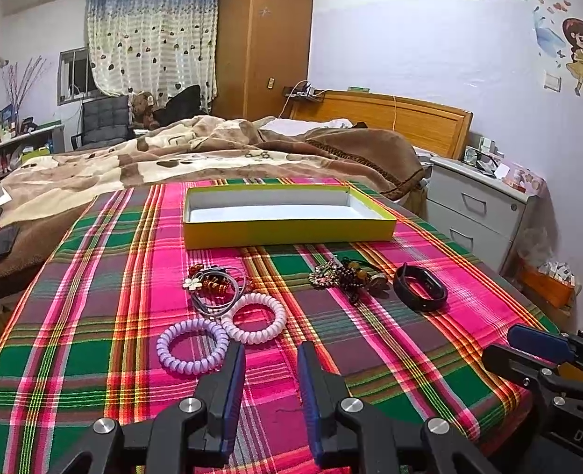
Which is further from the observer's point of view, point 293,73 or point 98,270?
point 293,73

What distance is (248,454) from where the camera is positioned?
0.120 metres

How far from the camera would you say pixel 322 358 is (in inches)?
7.53

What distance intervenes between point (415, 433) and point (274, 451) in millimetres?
97

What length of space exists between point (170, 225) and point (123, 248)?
8.2 centimetres

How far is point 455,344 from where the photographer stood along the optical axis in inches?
8.37

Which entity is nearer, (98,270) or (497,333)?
(497,333)

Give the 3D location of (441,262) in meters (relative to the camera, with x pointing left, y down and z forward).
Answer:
(-0.208, 0.029, 0.359)

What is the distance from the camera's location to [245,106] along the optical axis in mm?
2052

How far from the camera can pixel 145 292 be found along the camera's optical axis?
0.779 feet

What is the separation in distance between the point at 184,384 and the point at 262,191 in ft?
1.164

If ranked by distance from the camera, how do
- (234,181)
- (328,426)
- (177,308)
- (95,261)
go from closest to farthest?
(328,426) < (177,308) < (95,261) < (234,181)

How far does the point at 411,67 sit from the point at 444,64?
23.1 centimetres

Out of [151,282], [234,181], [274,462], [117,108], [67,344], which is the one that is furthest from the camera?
[117,108]

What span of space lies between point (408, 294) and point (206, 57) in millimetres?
2894

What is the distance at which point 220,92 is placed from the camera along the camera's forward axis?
2.380 meters

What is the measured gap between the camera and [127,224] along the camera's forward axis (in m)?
0.367

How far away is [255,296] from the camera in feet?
0.789

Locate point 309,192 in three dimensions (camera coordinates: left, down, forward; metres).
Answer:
(-0.030, -0.076, 0.490)

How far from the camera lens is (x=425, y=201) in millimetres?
1035

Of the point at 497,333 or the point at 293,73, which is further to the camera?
the point at 293,73

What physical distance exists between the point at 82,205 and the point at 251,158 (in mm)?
710

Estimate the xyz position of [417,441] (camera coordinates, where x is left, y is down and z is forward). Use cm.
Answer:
(-3.7, 5.5, 5.9)
